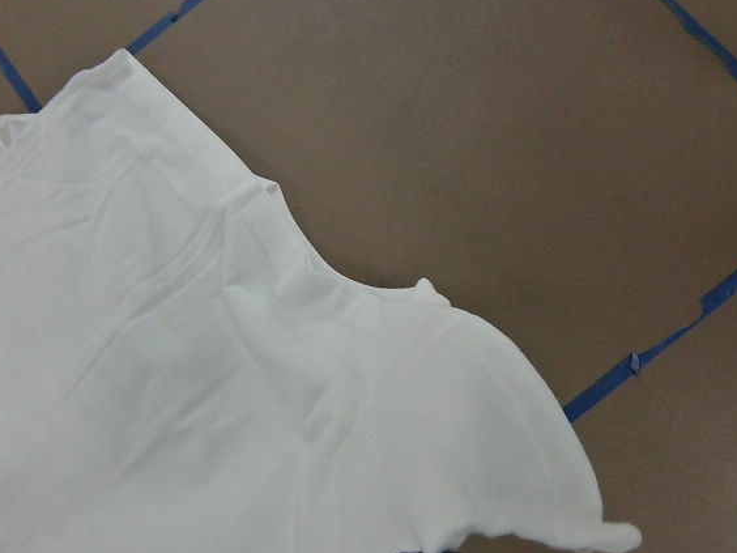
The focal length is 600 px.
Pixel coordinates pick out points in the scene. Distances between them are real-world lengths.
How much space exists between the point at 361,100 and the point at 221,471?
26.5 centimetres

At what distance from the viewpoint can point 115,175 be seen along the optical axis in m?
0.435

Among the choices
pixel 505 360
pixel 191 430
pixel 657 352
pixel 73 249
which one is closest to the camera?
pixel 505 360

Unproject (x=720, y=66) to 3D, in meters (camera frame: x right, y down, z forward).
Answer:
(0.229, -0.137, 0.385)

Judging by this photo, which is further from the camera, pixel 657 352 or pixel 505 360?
pixel 657 352

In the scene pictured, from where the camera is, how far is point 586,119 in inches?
15.50

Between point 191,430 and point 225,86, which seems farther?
point 225,86

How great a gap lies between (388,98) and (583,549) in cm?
29.9

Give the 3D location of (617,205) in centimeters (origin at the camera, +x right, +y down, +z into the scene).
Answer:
(15.8, -4.5, 38.1)

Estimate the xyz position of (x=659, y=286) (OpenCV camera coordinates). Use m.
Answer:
(0.179, 0.006, 0.369)

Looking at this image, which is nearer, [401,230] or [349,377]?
[349,377]

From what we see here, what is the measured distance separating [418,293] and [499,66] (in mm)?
166

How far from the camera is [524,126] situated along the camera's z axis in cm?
39.9

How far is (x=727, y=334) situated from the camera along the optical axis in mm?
358

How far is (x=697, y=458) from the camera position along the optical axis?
13.79 inches

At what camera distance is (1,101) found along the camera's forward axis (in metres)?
0.469

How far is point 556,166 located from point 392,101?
4.72 inches

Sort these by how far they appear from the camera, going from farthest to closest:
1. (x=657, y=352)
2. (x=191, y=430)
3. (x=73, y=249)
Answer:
(x=73, y=249), (x=191, y=430), (x=657, y=352)

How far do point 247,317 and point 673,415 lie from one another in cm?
27.0

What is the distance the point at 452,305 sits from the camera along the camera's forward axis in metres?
0.388

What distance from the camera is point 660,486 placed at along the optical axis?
0.351m

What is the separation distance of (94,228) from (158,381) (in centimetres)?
12.0

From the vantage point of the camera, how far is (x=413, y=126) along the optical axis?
0.412 metres
